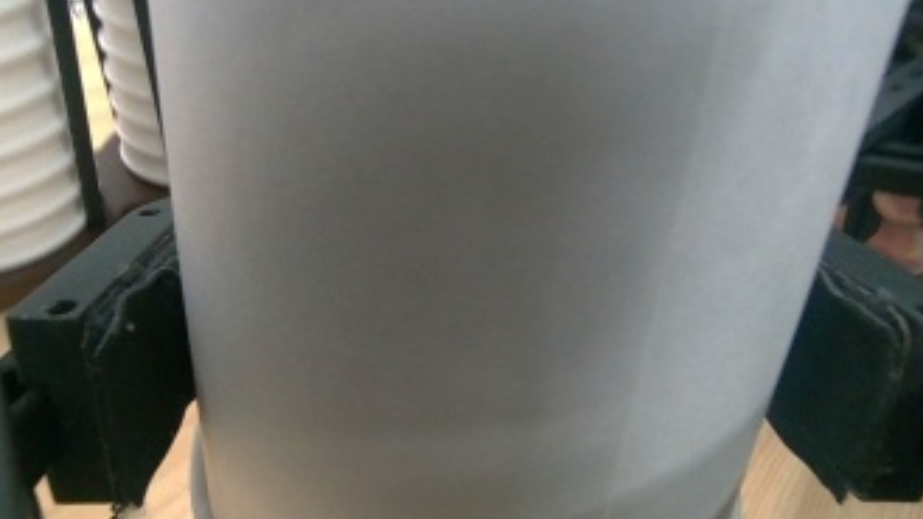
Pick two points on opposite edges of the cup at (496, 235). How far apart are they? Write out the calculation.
Real size ≈ 6.5 cm
Opposite edges: (178, 235), (823, 235)
Apparent size = 823 − 178 = 645 px
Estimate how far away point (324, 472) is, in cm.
6.2
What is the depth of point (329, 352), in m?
0.055
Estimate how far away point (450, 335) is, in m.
0.052
